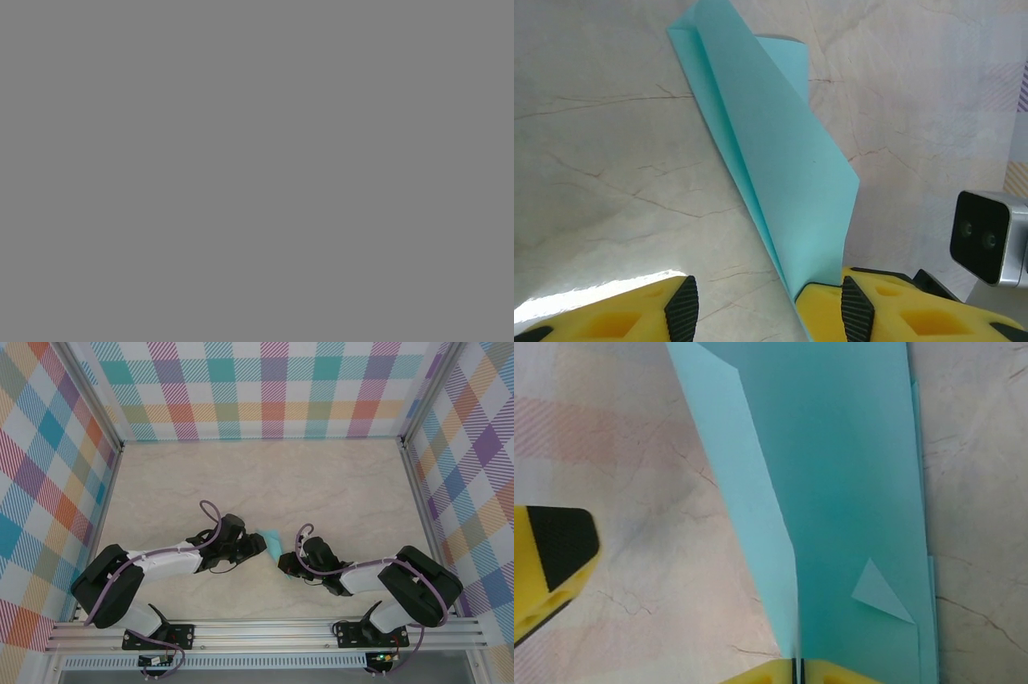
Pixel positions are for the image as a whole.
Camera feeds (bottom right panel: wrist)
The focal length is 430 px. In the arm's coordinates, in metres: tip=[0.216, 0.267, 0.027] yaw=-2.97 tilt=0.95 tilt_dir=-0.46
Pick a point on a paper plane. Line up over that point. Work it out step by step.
Paper plane: pixel (830, 444)
Spot straight below the gripper: (844, 668)
Error right in the picture ≈ -0.004 m
Error up in the picture ≈ 0.055 m
Picture right, in the arm's axes = (cos(yaw), sin(yaw)) = (cos(-2.97), sin(-2.97)) = (-0.985, -0.171)
Picture up, in the arm's axes = (-sin(yaw), cos(yaw)) = (0.171, -0.985)
Move = error right × picture right + error up × picture up = -0.004 × (-0.985, -0.171) + 0.055 × (0.171, -0.985) = (0.013, -0.053) m
Goal = tip + move = (0.216, 0.267) + (0.013, -0.053) = (0.229, 0.214) m
Distance to move = √(0.013² + (-0.053)²) = 0.055 m
Lined up already (within 0.02 m)? 0.055 ≥ 0.02, so no
